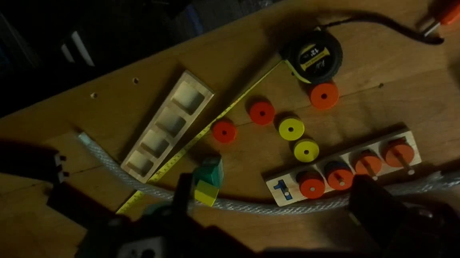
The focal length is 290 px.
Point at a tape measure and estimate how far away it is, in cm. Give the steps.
Location: (312, 54)
Opposite edges: (300, 36), (331, 79)
Apparent span = sqrt((331 - 300)^2 + (79 - 36)^2) = 53 px
Real span: about 6.5 cm
Distance = focal length * real span / apparent span = 290 * 6.5 / 53 = 35.6 cm
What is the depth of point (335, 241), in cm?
51.5
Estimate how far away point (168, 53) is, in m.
0.431
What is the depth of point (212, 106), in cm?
45.3
